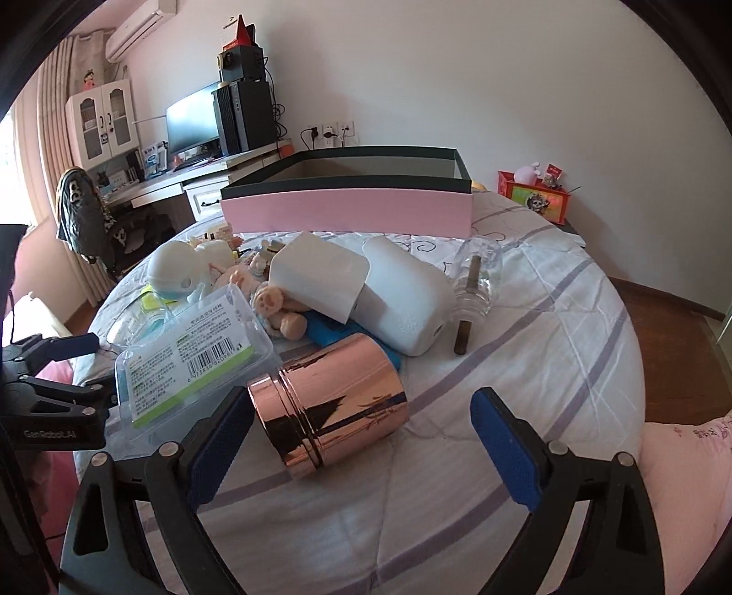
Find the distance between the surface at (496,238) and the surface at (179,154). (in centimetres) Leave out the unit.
213.2

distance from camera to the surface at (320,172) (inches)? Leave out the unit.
18.2

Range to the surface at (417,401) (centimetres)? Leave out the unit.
12.8

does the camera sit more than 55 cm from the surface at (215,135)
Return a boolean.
True

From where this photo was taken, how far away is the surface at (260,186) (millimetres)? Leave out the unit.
271

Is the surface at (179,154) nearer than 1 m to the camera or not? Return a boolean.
False

